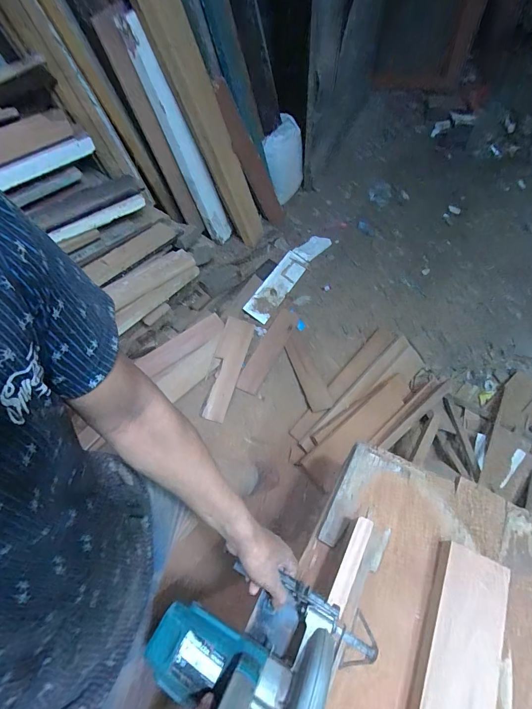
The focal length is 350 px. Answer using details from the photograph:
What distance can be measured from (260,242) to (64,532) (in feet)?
5.813

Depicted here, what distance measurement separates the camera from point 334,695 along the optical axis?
54.4 cm

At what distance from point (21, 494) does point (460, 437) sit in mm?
1382

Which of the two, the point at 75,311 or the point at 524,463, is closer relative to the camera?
the point at 75,311

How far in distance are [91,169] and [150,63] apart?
1.430 feet

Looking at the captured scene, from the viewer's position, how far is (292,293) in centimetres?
175.8

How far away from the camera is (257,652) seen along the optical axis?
0.444m

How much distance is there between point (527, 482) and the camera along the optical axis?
1.186 m

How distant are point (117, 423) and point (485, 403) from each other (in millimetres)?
1454

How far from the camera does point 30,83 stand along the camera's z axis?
1218 millimetres

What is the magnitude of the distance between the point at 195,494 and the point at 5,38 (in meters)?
1.638

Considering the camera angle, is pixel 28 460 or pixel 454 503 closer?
pixel 28 460

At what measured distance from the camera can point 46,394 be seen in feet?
0.859

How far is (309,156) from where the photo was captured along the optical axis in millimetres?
1980

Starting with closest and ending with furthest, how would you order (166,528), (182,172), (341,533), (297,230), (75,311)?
(75,311) < (166,528) < (341,533) < (182,172) < (297,230)

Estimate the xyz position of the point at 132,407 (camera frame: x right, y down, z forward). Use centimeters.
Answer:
(-15.6, 6.1, 40.5)

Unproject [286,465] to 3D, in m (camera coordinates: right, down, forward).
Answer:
(0.076, 0.418, 1.313)

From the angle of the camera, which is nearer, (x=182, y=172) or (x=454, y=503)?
(x=454, y=503)

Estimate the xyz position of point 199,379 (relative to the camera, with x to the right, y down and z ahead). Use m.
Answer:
(-0.288, 0.108, 1.504)

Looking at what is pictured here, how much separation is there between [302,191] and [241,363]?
124.9 cm

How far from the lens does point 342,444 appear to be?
125.8 cm

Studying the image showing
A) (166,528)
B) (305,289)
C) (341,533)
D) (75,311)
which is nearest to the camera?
(75,311)

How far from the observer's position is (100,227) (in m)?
1.271
